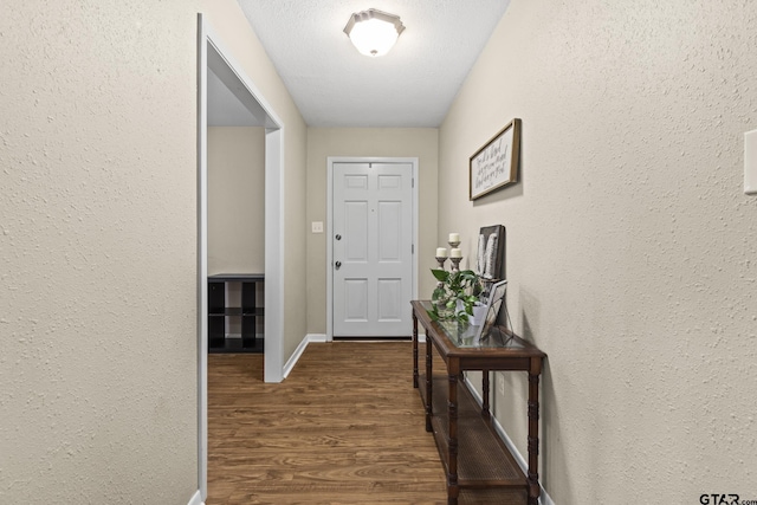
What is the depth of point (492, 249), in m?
2.270
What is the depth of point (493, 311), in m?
1.834
